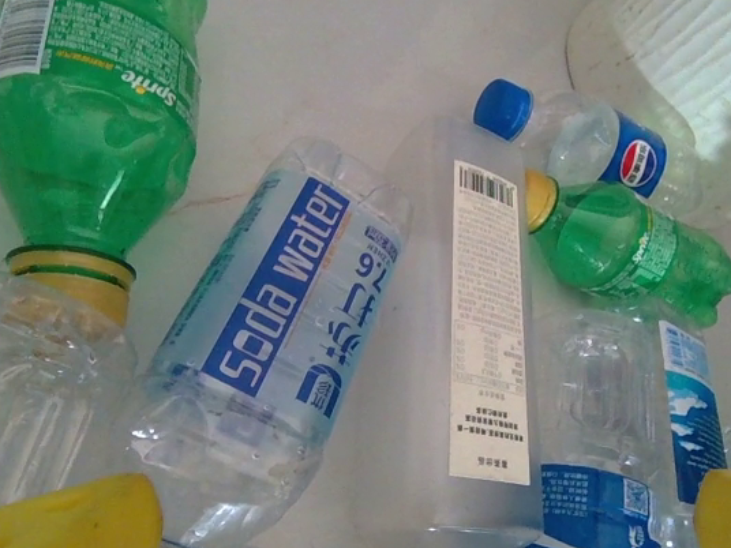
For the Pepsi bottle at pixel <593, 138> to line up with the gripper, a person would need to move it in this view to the left.
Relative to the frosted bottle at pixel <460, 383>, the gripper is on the left.
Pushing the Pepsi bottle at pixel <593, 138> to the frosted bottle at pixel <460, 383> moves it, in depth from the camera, closer
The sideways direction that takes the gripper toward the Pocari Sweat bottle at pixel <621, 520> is right.
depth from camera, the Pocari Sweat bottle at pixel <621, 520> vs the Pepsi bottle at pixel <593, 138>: closer
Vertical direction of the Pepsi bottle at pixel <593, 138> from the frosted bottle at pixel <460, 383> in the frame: up
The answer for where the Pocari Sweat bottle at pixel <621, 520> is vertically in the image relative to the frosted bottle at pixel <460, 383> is down.
